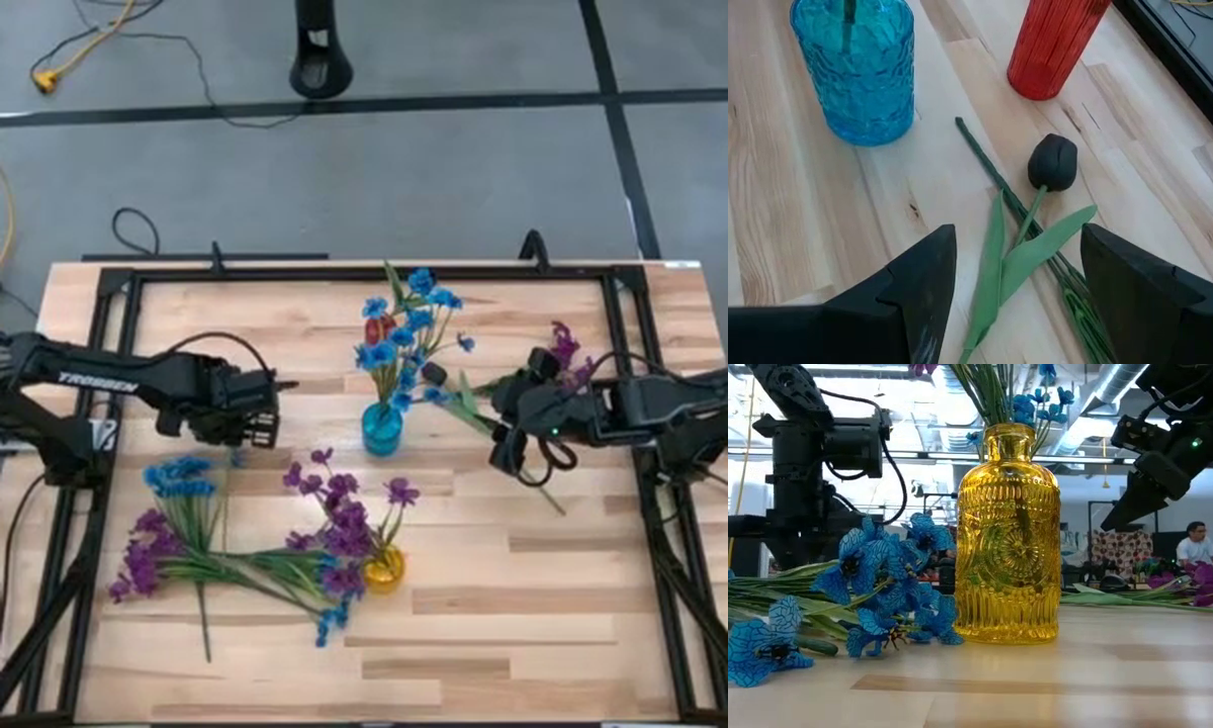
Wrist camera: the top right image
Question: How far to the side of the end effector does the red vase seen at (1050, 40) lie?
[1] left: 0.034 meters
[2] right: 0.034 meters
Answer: [2] right: 0.034 meters

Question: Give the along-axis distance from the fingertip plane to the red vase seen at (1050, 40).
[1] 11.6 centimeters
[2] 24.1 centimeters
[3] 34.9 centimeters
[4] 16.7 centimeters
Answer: [4] 16.7 centimeters

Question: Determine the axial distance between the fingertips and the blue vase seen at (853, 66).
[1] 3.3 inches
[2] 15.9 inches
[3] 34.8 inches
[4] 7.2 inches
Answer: [1] 3.3 inches

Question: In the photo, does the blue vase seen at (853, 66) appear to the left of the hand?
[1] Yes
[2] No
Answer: [1] Yes

